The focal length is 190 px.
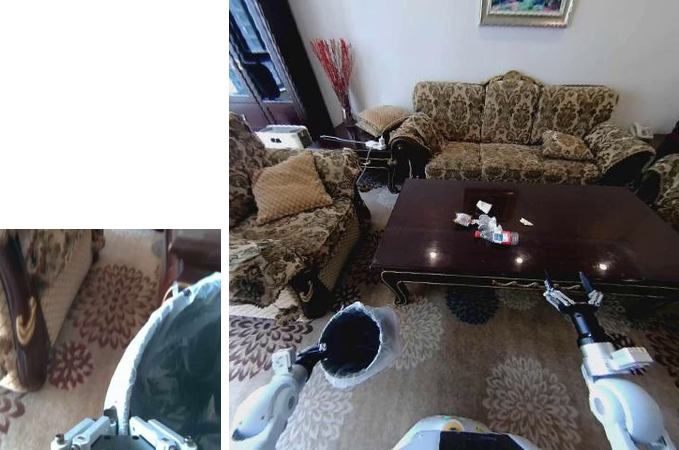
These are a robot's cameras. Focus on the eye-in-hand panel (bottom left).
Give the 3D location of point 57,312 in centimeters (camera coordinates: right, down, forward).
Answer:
(-23.7, -9.0, 84.5)

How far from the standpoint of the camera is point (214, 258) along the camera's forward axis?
0.398 meters

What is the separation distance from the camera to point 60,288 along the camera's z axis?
846 millimetres

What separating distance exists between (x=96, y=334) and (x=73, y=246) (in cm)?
33.4

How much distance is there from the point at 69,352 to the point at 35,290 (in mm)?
327

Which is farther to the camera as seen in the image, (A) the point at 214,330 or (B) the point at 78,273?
(B) the point at 78,273

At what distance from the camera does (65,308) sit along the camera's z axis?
933mm

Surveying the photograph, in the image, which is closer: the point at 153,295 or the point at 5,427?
the point at 5,427

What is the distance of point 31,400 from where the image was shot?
2.510 ft

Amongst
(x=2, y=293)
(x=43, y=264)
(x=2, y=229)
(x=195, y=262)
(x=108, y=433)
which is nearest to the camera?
(x=108, y=433)

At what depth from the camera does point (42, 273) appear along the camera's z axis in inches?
25.43

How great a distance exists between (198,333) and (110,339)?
731 millimetres

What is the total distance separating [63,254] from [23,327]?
0.251m

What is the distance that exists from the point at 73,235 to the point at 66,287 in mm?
205

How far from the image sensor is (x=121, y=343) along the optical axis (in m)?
0.941

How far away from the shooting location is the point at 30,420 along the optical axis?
0.717 metres

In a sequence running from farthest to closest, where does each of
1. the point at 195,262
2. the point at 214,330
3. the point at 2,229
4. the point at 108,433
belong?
the point at 195,262 → the point at 2,229 → the point at 214,330 → the point at 108,433

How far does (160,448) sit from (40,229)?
2.038 feet

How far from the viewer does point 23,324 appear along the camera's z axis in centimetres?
58.3

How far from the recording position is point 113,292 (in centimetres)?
113.6

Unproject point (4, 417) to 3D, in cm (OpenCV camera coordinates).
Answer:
(-41.2, 22.8, 71.7)

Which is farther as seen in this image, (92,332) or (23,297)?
(92,332)

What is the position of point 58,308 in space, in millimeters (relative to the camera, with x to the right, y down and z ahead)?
(-234, -105, 852)
